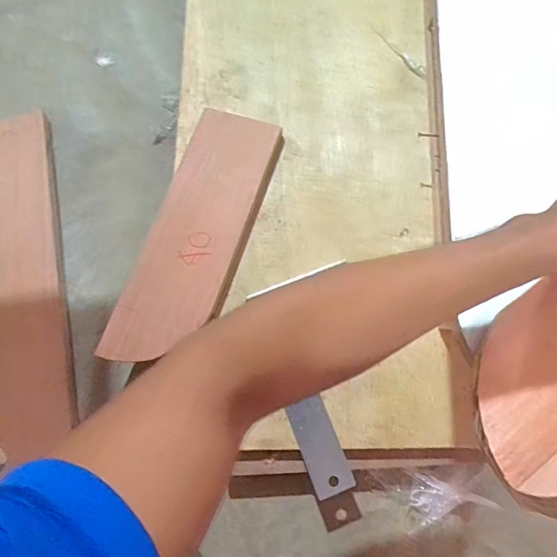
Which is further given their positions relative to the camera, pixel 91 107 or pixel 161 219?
pixel 91 107

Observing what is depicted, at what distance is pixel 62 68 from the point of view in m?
0.760

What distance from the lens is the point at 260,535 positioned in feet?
1.733

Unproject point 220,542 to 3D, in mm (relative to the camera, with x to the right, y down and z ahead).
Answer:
(-69, 317, 532)

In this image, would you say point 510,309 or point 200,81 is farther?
point 200,81

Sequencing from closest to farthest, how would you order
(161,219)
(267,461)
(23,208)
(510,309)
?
(510,309), (267,461), (161,219), (23,208)

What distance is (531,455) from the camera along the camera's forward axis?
1.002 feet

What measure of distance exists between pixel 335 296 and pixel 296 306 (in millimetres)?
26

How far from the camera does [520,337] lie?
330 millimetres

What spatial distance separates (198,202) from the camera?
58.4 centimetres

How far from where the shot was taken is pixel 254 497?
0.537 m

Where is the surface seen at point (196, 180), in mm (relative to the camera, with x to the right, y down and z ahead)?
(-108, -130, 595)

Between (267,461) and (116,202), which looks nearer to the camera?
(267,461)

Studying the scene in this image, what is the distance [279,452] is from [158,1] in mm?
779

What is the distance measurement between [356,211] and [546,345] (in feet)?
1.049

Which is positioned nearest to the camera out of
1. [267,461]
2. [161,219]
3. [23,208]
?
[267,461]

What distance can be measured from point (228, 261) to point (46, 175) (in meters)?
0.329

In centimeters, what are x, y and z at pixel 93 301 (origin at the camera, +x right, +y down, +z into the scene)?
(-26.4, 3.3, 64.5)

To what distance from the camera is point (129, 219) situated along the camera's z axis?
26.96 inches

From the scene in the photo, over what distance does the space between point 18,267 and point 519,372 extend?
0.649 meters

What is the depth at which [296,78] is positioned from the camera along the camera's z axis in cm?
66.8

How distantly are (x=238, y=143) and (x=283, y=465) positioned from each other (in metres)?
0.414

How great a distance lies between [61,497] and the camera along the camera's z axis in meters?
0.184
